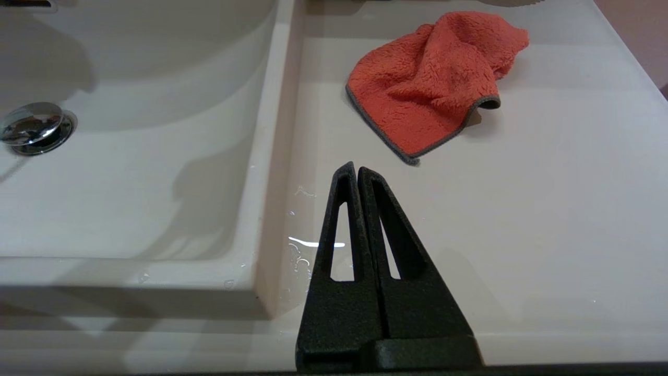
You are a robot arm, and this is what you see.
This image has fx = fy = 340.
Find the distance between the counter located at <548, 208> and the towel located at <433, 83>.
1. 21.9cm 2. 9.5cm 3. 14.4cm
3

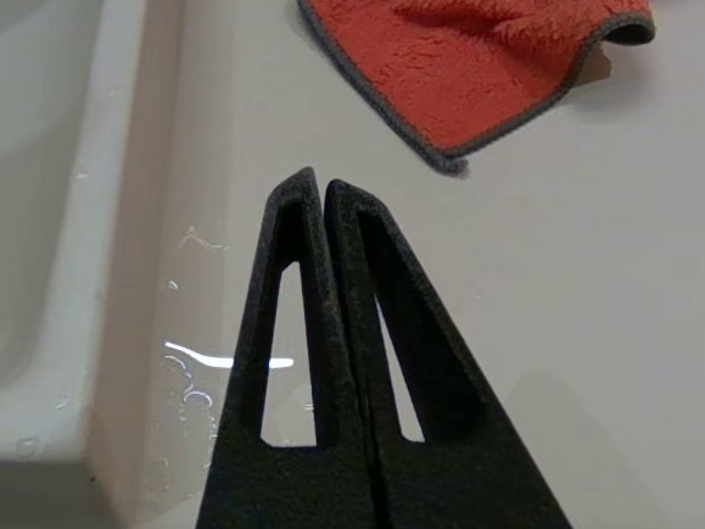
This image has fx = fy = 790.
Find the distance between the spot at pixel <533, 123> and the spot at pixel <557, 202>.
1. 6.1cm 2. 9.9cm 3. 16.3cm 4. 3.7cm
4

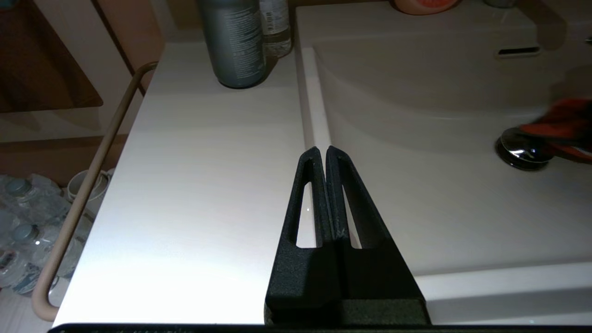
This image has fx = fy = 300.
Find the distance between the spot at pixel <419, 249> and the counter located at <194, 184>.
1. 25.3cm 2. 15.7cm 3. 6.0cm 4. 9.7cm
1

